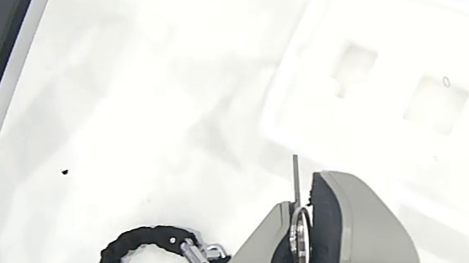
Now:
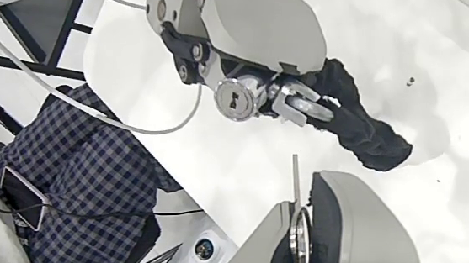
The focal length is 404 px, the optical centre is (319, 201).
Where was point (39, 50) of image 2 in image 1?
out of view
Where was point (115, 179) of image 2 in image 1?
out of view
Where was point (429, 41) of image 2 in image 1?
[279, 189]
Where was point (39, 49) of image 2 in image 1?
out of view
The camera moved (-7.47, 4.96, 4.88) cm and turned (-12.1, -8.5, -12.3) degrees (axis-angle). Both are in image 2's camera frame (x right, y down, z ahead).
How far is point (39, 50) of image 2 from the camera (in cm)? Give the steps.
In image 1: out of view, so can't triangulate
Depth ≈ 103.5 cm
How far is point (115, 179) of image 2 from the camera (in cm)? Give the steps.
In image 1: out of view, so can't triangulate
Depth ≈ 73.8 cm
